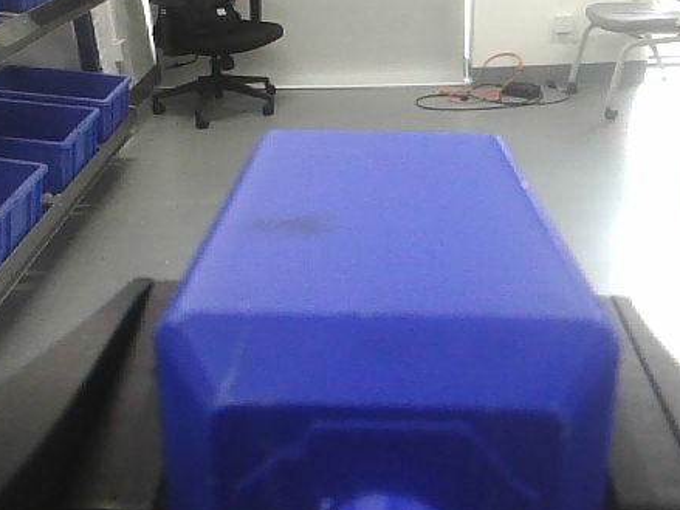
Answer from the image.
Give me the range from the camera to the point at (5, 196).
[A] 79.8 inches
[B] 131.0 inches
A
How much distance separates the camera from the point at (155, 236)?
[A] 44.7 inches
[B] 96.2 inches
B
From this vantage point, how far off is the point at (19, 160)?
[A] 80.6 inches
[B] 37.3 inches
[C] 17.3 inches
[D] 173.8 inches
A
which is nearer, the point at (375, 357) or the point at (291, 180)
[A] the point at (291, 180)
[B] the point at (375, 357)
B
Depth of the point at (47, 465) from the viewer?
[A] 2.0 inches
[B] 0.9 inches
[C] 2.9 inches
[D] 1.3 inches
C
